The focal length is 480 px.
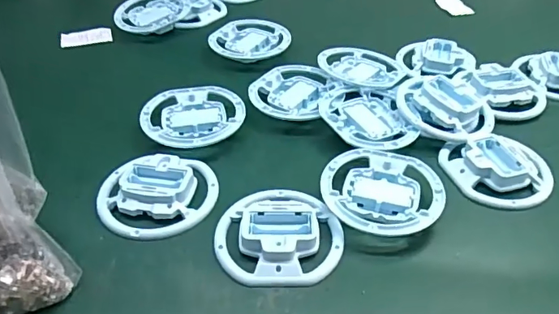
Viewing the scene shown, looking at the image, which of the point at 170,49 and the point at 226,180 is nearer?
the point at 226,180

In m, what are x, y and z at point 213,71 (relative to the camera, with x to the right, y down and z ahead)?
(-0.083, -0.108, 0.614)

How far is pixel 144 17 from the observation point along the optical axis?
72.2 centimetres

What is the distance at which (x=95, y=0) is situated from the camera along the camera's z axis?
98.6 cm

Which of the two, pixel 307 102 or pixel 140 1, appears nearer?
pixel 307 102

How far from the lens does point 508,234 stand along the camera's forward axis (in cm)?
41.4

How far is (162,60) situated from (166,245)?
31.4 cm

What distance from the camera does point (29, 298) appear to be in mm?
346

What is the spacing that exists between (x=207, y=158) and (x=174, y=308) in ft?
0.55

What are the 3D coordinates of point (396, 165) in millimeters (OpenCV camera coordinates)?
(111, 8, 455)

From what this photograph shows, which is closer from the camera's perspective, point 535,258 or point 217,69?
point 535,258

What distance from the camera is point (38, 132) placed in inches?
19.08

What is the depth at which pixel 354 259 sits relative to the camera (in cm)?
39.2

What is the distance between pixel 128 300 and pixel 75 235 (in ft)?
0.27

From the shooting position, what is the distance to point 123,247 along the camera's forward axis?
15.78 inches

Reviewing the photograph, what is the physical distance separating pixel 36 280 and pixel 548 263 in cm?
39.5

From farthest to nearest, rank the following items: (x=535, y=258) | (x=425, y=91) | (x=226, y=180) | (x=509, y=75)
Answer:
1. (x=509, y=75)
2. (x=425, y=91)
3. (x=226, y=180)
4. (x=535, y=258)

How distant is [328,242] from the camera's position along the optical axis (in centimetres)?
40.3

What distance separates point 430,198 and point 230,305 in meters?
0.20

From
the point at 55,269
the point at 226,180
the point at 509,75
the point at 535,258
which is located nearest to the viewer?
the point at 55,269

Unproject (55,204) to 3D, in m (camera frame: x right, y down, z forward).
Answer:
(-0.194, 0.041, 0.425)

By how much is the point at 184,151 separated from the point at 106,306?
16.7cm

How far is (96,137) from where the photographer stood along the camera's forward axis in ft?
1.66
